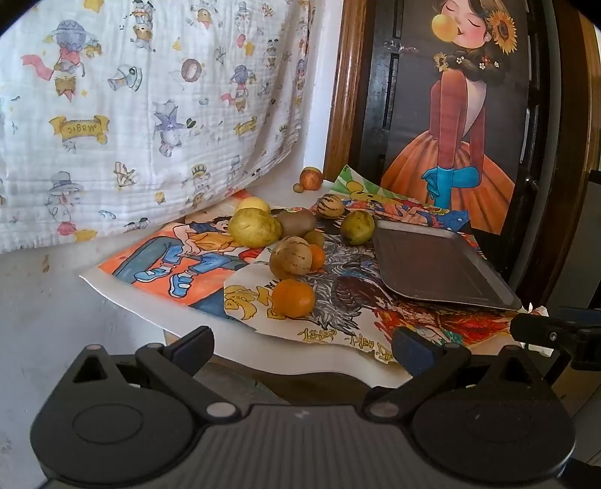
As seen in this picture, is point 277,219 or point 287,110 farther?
point 287,110

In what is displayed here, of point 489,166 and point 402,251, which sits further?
point 489,166

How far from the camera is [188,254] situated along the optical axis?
0.324 meters

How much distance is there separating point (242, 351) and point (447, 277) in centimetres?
30.9

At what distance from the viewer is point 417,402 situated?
0.197 ft

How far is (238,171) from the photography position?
478 mm

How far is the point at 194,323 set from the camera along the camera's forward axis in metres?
0.223

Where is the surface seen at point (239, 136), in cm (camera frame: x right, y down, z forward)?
(-10.9, -21.6, 44.2)

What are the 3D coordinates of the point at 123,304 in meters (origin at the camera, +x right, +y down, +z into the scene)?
(-0.173, 0.042, 0.226)

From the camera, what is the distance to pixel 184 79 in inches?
11.06

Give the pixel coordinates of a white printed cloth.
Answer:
(131, 94)

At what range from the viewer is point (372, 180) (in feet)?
3.433

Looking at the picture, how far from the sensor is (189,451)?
4.2 centimetres

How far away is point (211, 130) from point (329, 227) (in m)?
0.264

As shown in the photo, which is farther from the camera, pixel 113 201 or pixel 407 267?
pixel 407 267

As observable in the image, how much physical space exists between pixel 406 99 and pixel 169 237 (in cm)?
97.4

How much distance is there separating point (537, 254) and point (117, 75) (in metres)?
1.345

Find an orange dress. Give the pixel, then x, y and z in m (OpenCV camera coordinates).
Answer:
(450, 131), at (0.578, -0.501, 0.890)

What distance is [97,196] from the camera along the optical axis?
0.234 meters
